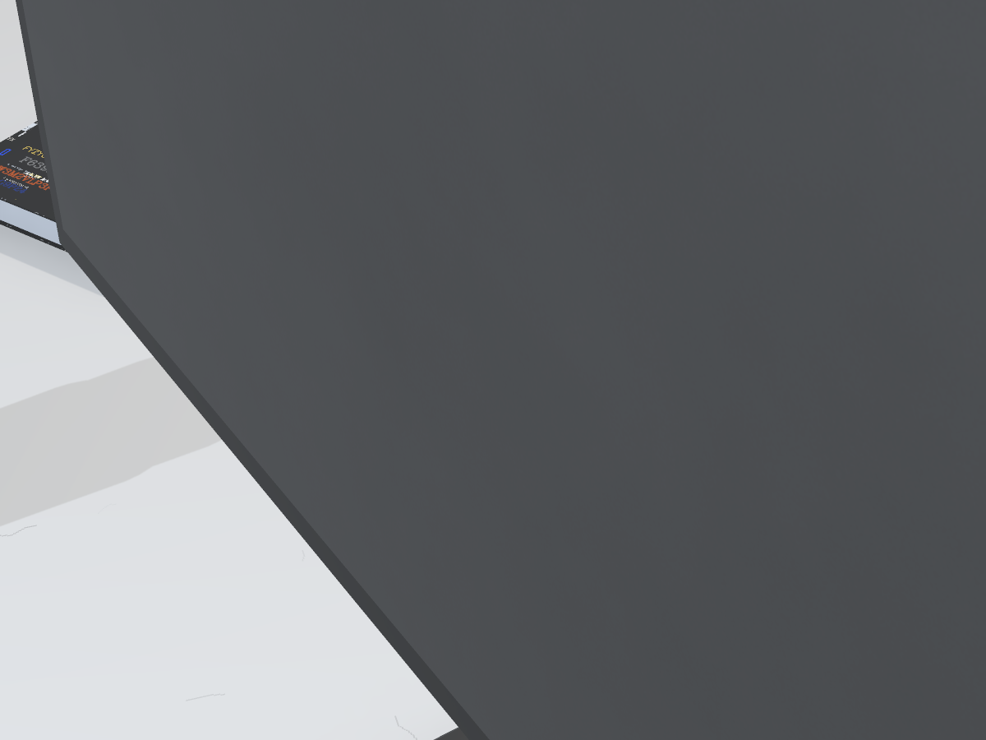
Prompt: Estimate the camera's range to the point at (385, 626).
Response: 48.2 centimetres

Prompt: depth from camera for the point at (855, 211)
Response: 24.9 centimetres

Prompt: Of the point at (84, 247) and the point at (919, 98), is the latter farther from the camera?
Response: No

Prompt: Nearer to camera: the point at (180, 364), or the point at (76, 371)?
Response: The point at (180, 364)

